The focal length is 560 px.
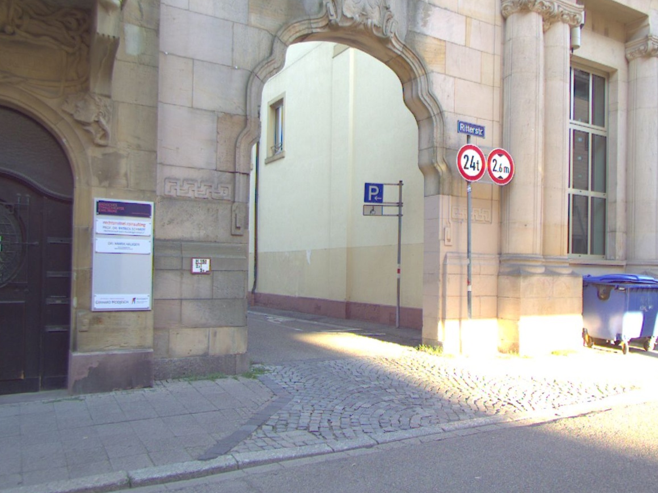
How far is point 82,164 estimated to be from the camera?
6168mm

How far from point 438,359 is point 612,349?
357 centimetres

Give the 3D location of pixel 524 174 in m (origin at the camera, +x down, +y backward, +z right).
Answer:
(-1.17, -9.49, 3.33)

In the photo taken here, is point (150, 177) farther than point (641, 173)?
No

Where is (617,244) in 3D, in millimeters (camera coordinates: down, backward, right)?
(-35, -11577, 5996)

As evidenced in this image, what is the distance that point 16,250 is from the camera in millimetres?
6106

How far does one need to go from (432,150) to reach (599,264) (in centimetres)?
469

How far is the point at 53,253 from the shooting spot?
20.4 ft

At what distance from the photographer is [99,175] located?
20.3 ft

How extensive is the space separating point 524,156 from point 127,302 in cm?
673

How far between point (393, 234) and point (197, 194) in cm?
597

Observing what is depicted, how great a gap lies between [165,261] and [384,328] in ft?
18.3

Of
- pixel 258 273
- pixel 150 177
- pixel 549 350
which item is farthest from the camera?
pixel 258 273

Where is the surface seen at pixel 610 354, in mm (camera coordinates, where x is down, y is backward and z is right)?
(1728, -9244, 4693)

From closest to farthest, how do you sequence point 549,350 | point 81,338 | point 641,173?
point 81,338 → point 549,350 → point 641,173

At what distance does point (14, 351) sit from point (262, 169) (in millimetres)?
13171

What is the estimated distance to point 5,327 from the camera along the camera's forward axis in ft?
19.8

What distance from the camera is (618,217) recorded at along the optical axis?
11653 millimetres

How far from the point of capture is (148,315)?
22.0 feet

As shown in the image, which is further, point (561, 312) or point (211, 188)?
point (561, 312)

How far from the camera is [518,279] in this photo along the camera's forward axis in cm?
926

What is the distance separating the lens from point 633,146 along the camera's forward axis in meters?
11.4

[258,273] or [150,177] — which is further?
[258,273]
